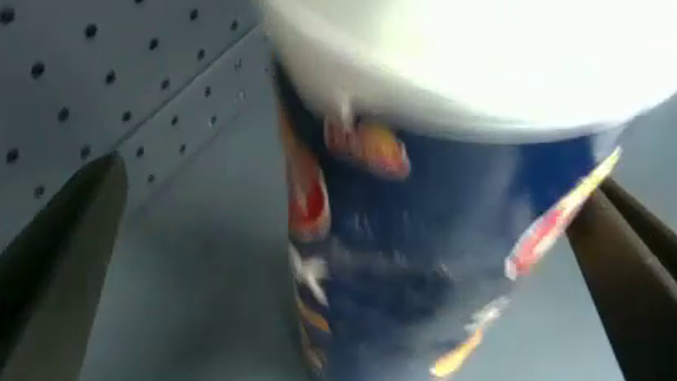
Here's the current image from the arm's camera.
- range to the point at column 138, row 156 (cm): 27.9
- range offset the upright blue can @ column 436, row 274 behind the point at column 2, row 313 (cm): 2.8
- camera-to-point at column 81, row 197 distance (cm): 10.4
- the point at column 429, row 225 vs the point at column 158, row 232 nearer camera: point at column 429, row 225
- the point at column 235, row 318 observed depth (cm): 26.6
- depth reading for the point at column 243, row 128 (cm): 33.2
